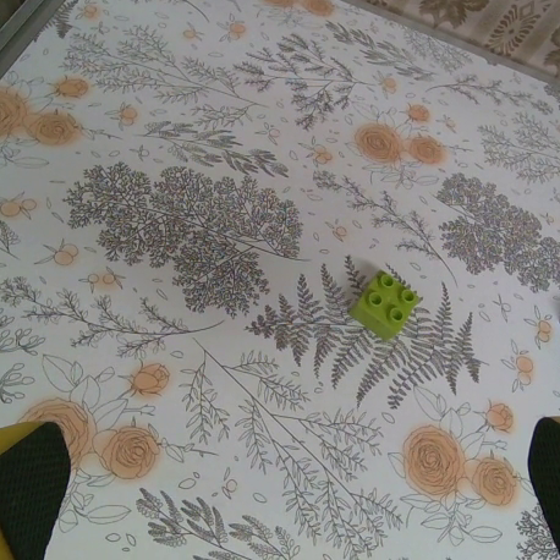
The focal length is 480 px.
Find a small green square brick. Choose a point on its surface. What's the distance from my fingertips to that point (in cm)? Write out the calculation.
Where the fingertips would meet: pixel (297, 441), depth ≈ 9.4 cm
Small green square brick: pixel (385, 303), depth ≈ 30.1 cm
Ahead = object depth - fingertip depth = 30.1 - 9.4 = 20.7 cm
Right of the fingertips ≈ 6.0 cm
Down from the fingertips ≈ -1.1 cm
Straight-line distance = √(ahead² + right² + down²) = √(20.7² + 6.0² + (-1.1)²) = 21.6 cm
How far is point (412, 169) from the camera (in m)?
0.380
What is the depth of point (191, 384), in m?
0.275
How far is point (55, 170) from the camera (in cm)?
31.4
